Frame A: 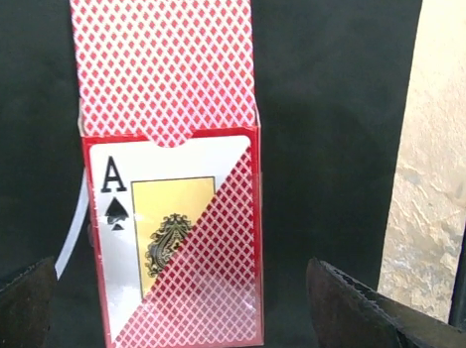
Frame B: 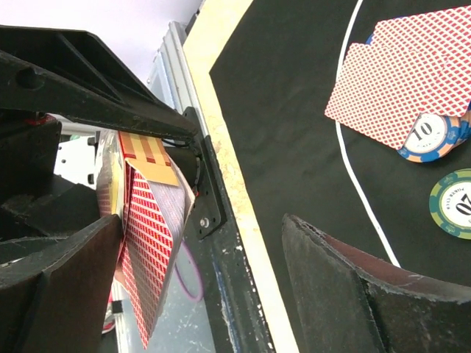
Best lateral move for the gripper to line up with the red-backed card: right.
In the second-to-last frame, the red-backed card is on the left.
